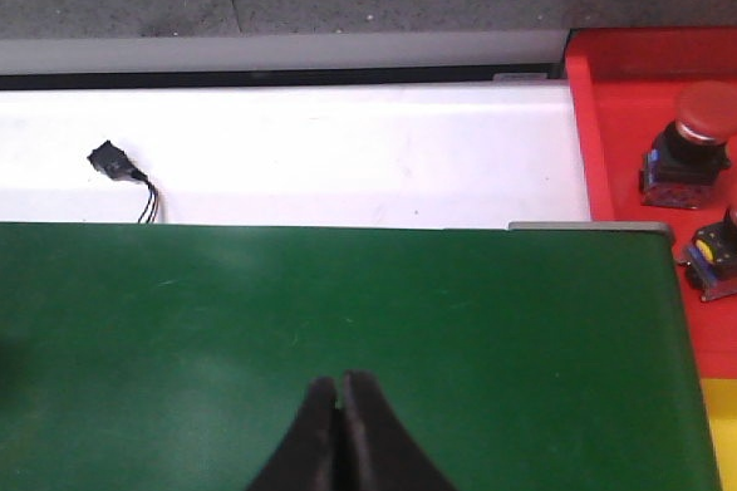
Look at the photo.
Prompt: Align with the small black connector at pixel <106, 158>: left or right?
A. left B. right
Response: A

Prompt: How deep is the small black connector at pixel <106, 158> relative to the fingertips, in the gripper's pointing direction?
A. 71 centimeters B. 7 centimeters C. 33 centimeters D. 15 centimeters
Response: C

